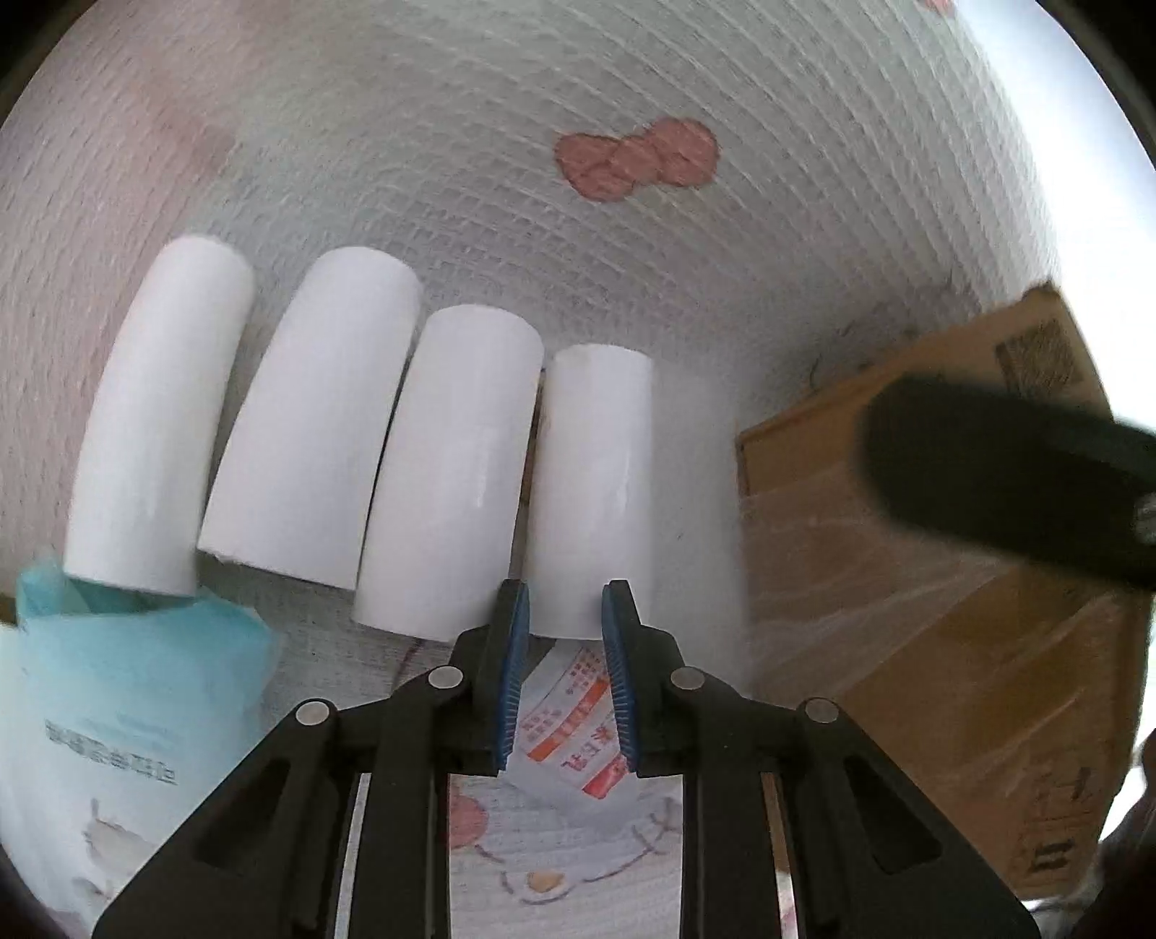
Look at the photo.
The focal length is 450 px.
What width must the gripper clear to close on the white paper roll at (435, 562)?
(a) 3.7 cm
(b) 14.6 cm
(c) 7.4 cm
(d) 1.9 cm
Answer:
a
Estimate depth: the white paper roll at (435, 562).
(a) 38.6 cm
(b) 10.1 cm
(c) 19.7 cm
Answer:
b
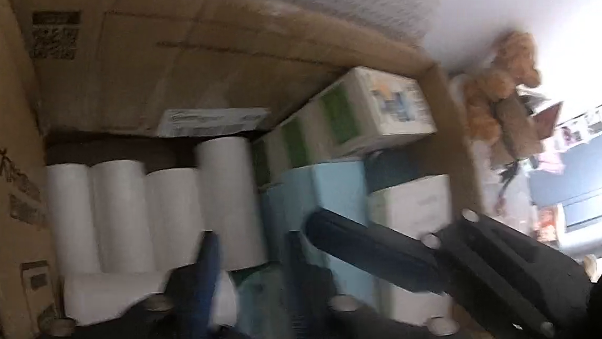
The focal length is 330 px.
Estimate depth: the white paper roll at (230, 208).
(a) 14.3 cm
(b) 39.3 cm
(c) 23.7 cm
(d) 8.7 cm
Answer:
c
